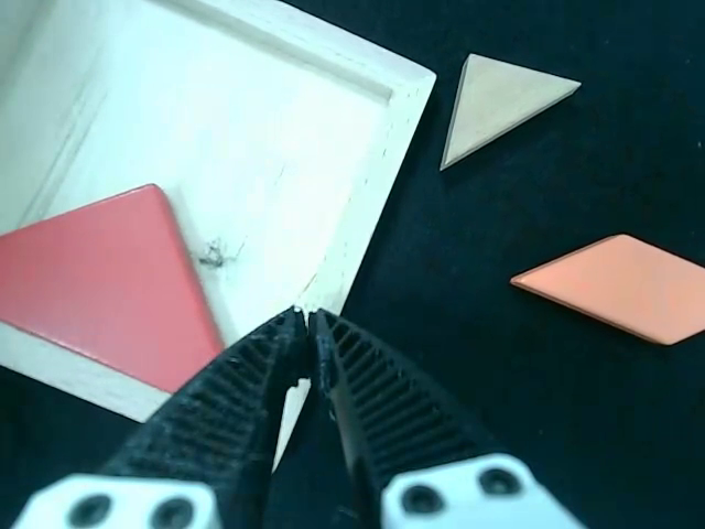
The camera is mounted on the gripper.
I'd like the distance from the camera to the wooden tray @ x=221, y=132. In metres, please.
0.152 metres
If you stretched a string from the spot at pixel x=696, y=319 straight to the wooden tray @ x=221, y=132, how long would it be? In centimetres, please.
15.2 centimetres
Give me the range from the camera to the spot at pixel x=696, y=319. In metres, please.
0.149 metres
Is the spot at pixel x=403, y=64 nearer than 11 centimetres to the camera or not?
no
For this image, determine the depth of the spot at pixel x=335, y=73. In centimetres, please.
15.5 centimetres
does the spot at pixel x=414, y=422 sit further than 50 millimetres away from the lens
yes
